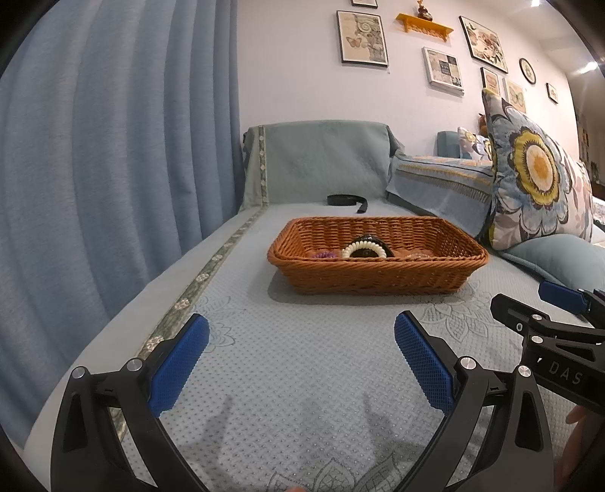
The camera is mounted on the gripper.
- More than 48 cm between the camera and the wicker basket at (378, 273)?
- no
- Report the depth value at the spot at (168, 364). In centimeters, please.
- 6.6 cm
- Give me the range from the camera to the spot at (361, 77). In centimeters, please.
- 110.1 cm
